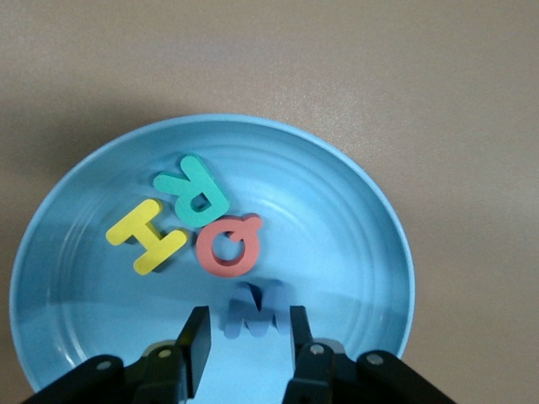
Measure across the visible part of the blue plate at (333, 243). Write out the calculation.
Actual size ≈ 18.5 cm
Edge pixels: (16, 258), (411, 258)
Size in the image = 411 − 16 = 395 px
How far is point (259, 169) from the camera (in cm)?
16.3
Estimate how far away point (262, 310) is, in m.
0.176
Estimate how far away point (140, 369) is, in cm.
11.2
